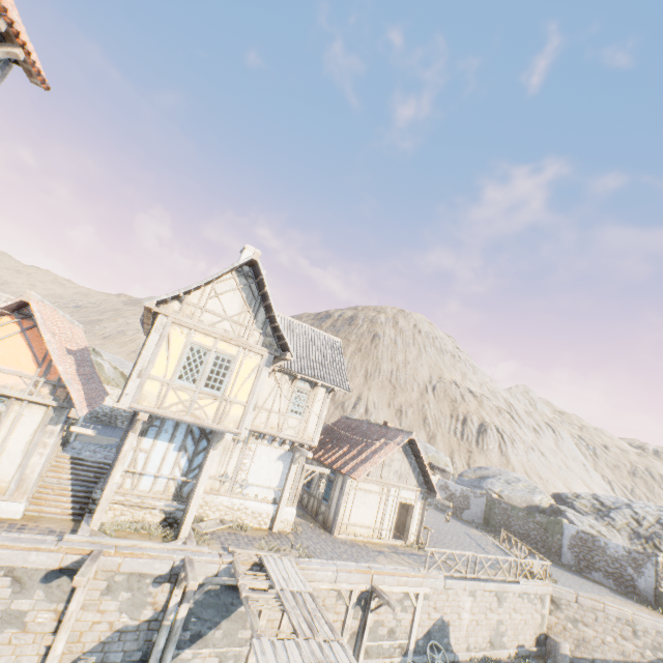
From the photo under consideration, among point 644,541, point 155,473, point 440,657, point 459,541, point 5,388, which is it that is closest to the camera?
point 5,388

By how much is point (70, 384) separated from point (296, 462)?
9.57 m

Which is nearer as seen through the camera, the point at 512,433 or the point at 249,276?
the point at 249,276

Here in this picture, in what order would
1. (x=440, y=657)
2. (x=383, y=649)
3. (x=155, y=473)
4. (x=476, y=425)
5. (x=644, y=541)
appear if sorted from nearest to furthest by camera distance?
(x=155, y=473) < (x=383, y=649) < (x=440, y=657) < (x=644, y=541) < (x=476, y=425)

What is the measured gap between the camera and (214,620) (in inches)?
418

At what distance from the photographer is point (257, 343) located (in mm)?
12125

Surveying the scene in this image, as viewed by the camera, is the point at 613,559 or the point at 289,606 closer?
the point at 289,606

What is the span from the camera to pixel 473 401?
7481cm

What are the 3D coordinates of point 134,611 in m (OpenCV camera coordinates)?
(-5.73, 8.13, 9.62)

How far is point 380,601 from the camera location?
13633mm

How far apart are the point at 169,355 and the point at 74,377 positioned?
3543 millimetres

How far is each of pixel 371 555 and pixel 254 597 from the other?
8095 mm

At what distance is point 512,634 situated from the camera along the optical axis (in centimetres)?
1723

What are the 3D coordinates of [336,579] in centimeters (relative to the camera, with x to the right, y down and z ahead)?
(18, 947, 1265)

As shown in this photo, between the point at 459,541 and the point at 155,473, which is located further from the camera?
the point at 459,541

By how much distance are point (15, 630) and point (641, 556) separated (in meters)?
33.2

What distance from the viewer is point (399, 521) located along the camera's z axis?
20.7 m

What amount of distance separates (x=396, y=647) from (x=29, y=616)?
42.9 ft

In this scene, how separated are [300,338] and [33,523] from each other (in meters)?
12.0

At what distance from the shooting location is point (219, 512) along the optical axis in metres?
14.2

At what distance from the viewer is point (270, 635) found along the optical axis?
11.4 m

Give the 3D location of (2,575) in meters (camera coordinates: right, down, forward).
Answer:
(-8.32, 6.17, 8.38)

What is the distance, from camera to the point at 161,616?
32.6 feet
